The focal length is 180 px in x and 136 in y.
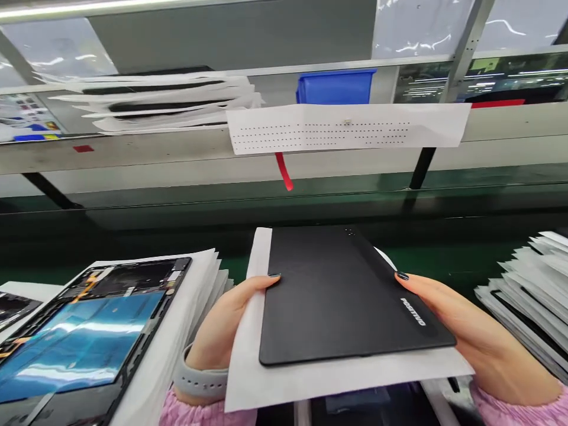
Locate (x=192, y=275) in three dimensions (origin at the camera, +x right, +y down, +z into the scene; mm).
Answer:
(-139, 128, 302)

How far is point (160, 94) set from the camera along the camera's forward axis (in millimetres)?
225

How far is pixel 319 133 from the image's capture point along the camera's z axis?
22.1cm

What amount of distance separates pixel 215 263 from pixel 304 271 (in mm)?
184

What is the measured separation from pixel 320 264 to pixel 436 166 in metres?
1.68

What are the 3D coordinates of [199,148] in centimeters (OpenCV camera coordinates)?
(-11.6, -12.0, 27.0)

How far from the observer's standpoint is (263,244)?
0.947ft

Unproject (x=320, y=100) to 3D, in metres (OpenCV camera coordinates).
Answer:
(0.110, -0.438, 0.524)

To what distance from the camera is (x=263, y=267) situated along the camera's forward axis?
0.24 m

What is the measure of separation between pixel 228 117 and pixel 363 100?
50.0 cm

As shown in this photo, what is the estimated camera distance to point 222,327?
17.1cm

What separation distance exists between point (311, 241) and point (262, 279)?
11.8 cm

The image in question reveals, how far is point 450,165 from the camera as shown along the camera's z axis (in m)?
1.33

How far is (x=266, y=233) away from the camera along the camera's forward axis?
1.060 ft

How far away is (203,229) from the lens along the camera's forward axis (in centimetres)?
113.7

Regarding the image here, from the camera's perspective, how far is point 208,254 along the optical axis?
0.34 m
